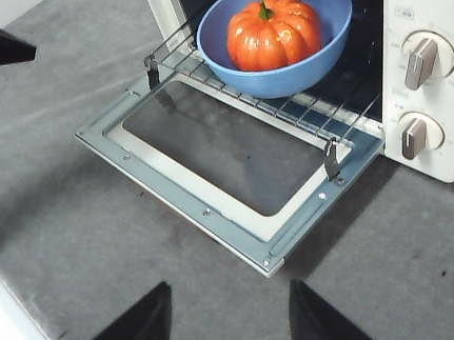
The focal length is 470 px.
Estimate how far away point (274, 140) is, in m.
0.504
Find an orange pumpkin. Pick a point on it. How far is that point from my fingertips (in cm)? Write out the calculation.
Where the fingertips would meet: pixel (231, 296), depth ≈ 12.3 cm
Orange pumpkin: pixel (274, 32), depth ≈ 39.2 cm
Ahead = object depth − fingertip depth = 39.2 − 12.3 = 26.9 cm
Right of the fingertips ≈ 3.8 cm
Down from the fingertips ≈ -15.4 cm
Total distance = √(ahead² + right² + down²) = √(26.9² + 3.8² + (-15.4)²) = 31.2 cm
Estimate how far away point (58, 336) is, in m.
0.427
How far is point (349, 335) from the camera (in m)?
0.092
